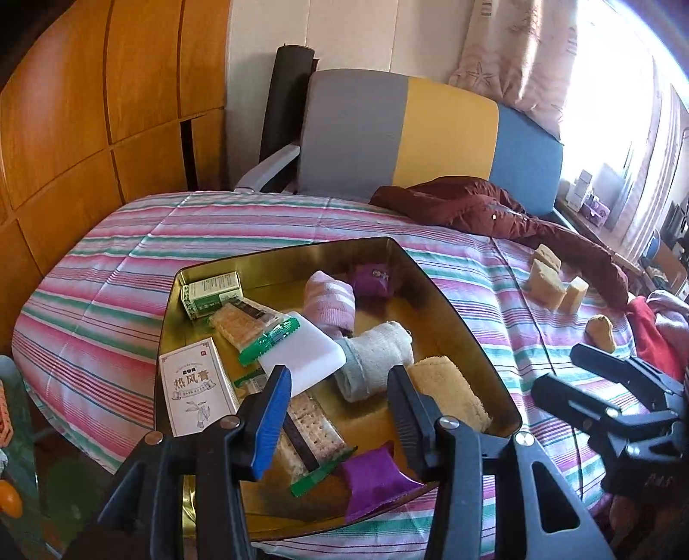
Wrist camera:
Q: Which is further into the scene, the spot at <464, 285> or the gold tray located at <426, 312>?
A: spot at <464, 285>
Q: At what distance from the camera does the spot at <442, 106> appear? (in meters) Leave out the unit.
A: 0.737
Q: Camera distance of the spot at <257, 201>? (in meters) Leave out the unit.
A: 0.496
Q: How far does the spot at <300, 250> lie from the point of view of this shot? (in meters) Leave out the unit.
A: 0.314
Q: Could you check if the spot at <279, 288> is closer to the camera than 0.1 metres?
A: no
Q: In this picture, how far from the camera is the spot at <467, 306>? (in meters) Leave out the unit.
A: 0.327
